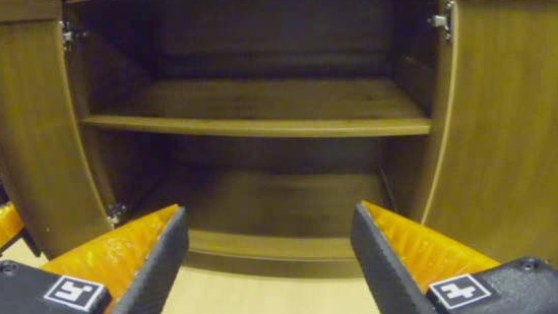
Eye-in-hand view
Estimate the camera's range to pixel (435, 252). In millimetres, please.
109
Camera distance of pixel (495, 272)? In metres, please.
0.08
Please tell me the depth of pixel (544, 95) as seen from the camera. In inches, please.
7
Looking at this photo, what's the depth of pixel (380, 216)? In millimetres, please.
144
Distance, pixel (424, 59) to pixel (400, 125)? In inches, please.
5
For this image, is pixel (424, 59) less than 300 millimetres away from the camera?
no
